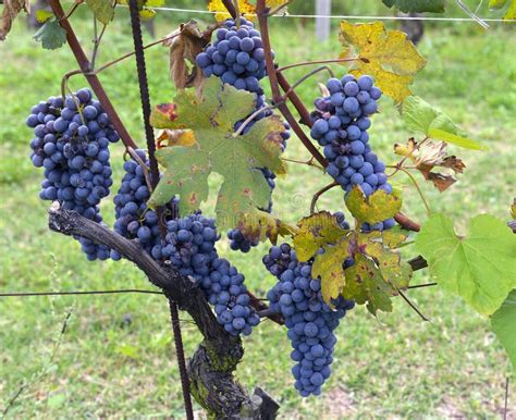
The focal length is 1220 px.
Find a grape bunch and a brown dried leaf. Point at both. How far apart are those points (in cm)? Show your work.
Grape bunch: pixel (244, 76), depth: about 130.1 cm
Brown dried leaf: pixel (186, 53), depth: about 135.6 cm
Gap across the image: about 7.2 cm
Depth gap = 135.6 - 130.1 = 5.5 cm
Straight-line distance = sqrt(gap across the image^2 + depth gap^2) = sqrt(7.2^2 + 5.5^2) = 9.1 cm
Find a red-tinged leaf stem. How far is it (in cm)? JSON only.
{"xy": [320, 194], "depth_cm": 132.6}
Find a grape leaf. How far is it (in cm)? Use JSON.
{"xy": [219, 152], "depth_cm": 124.3}
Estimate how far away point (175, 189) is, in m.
1.230
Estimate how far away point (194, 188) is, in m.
1.229
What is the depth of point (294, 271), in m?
1.366
